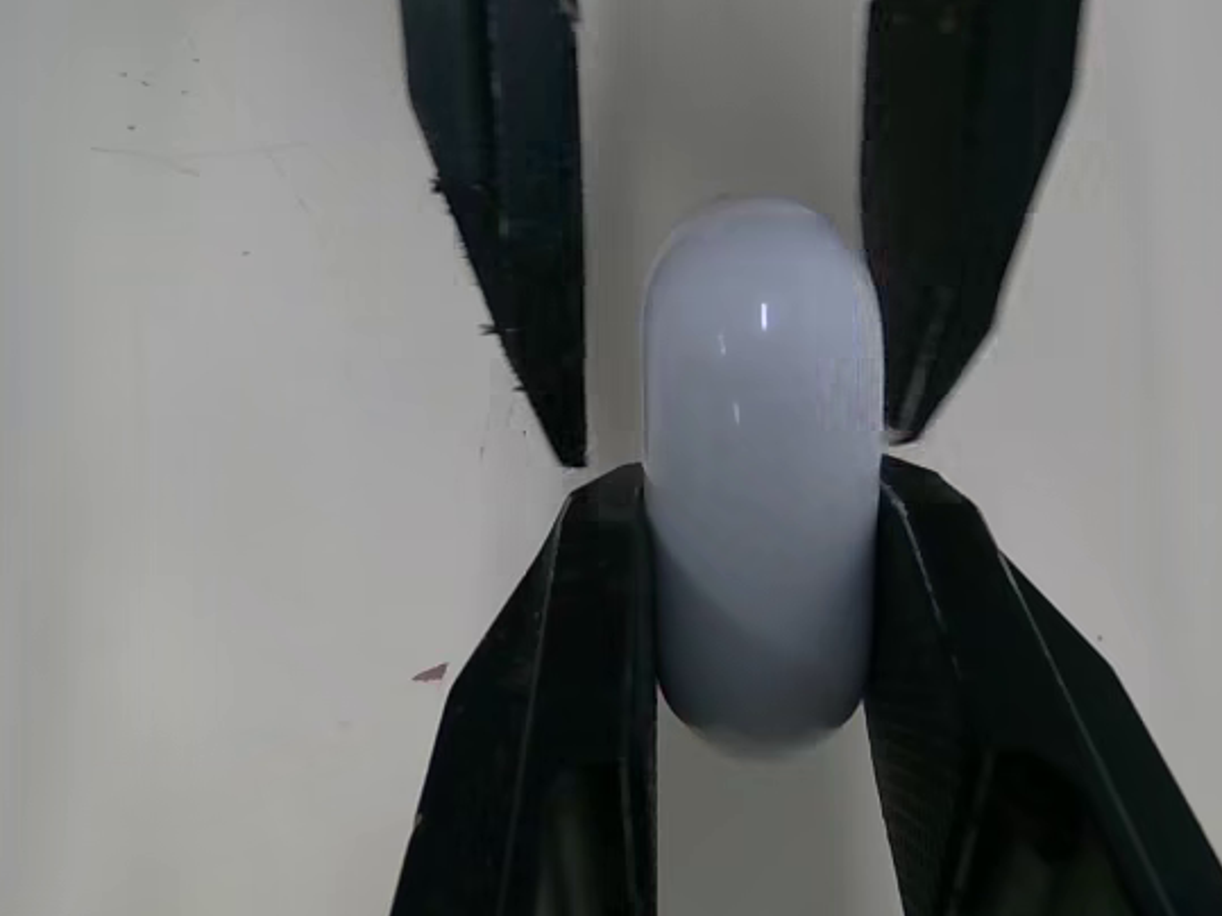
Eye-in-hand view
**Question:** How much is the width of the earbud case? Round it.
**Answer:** 0.02 m

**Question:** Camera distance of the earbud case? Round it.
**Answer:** 0.07 m

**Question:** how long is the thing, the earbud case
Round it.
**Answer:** 0.05 m

